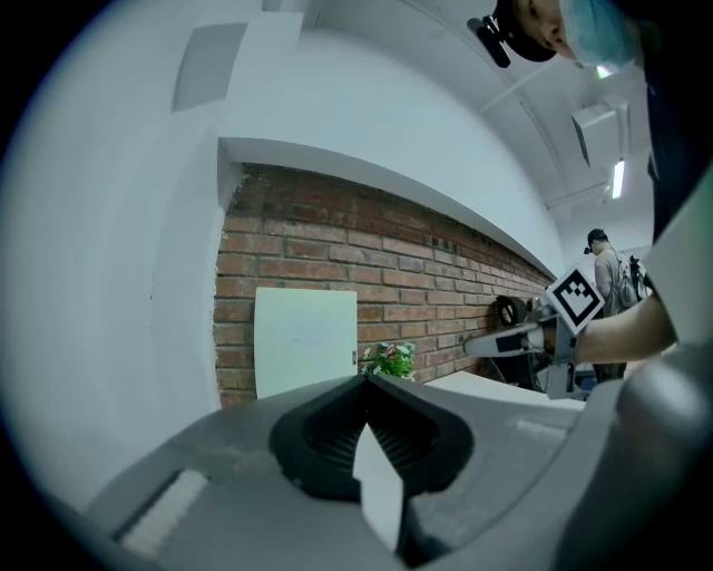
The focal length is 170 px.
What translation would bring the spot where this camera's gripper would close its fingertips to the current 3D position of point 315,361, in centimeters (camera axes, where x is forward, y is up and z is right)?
(25.6, -11.4, -11.2)

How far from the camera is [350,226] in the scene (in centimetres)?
50.9

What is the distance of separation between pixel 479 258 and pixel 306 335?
2.979 feet

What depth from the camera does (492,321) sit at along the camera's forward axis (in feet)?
2.595

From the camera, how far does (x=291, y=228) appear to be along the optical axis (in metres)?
0.438

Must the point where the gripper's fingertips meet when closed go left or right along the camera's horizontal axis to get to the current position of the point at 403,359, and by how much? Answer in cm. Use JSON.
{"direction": "right", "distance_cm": 11.5}

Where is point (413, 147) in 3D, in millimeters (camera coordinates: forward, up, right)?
(456, 482, 180)

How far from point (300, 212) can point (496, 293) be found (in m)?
1.071

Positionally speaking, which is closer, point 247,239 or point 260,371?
point 260,371

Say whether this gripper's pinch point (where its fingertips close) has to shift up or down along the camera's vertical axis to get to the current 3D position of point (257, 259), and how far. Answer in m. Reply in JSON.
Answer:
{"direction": "up", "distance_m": 0.134}

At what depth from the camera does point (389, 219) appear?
570mm

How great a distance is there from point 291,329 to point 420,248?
52.6 centimetres

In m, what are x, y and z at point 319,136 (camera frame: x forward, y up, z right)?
(0.327, 0.382, -0.103)

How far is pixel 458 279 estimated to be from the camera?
0.690 meters

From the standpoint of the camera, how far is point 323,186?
0.484m

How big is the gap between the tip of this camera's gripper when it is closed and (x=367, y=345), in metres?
0.398

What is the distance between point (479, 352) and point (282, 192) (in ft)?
1.923

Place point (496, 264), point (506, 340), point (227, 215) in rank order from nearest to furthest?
point (506, 340), point (227, 215), point (496, 264)

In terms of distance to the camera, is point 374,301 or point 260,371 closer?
point 260,371

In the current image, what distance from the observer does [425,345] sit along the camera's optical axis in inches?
22.78

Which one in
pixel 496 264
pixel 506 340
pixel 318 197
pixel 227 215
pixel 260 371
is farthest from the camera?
pixel 496 264

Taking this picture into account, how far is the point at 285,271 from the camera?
42.3cm

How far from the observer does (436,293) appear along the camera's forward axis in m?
0.623

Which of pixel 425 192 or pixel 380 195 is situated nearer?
pixel 425 192

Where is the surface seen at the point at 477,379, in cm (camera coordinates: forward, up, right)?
(54.4, -35.7, 46.3)

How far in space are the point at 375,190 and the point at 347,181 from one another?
0.111 metres

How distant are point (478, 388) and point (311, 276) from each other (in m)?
0.677
